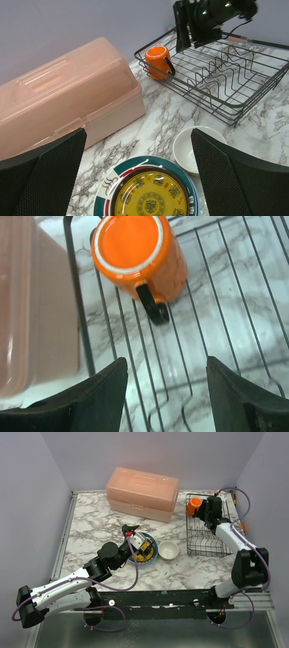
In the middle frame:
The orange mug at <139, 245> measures 7 centimeters across.
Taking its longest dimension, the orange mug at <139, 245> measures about 11 centimeters.
